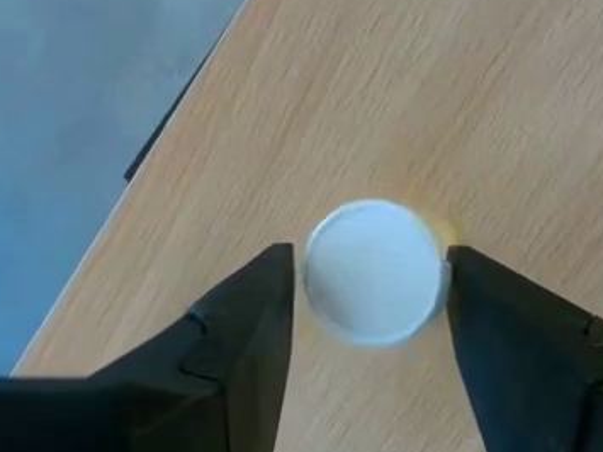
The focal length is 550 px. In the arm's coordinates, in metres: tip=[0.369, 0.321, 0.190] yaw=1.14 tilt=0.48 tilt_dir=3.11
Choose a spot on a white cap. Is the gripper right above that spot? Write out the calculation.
White cap: at (326, 311)
Going straight down, the gripper lands at: (380, 272)
Gap right in the image ≈ -0.008 m
Gap up in the image ≈ -0.006 m
Image right, in the arm's axes = (cos(yaw), sin(yaw)) = (cos(1.14), sin(1.14)) = (0.418, 0.909)
Image up, in the arm's axes = (-sin(yaw), cos(yaw)) = (-0.909, 0.418)
Move = gap right · image right + gap up · image up = -0.008 · (0.418, 0.909) + (-0.006) · (-0.909, 0.418) = (0.002, -0.010) m
Goal = tip + move = (0.369, 0.321) + (0.002, -0.010) = (0.371, 0.311) m
Distance to move = √(0.002² + (-0.010)²) = 0.010 m
Lined up (within 0.02 m)? 0.010 < 0.02, so yes
